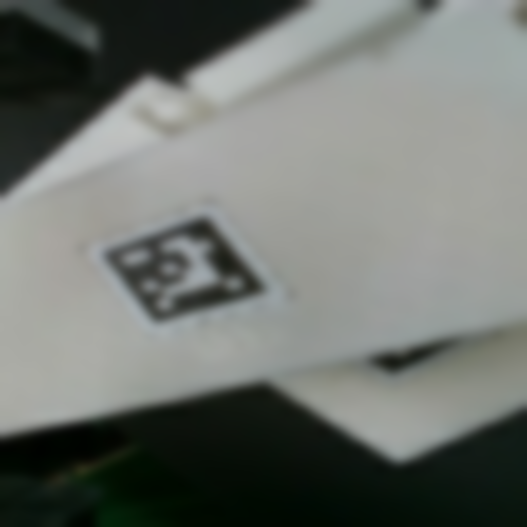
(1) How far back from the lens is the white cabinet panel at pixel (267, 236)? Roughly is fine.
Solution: 82 mm
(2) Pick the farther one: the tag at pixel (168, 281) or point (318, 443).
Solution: point (318, 443)
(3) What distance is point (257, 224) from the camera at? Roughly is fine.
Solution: 82 mm
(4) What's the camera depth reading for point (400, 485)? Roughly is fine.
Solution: 257 mm
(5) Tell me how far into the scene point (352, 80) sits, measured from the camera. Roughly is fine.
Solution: 74 mm
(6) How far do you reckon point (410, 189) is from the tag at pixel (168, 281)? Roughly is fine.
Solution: 38 mm
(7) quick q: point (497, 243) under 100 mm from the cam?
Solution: yes
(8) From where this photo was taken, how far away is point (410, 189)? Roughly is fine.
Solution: 74 mm
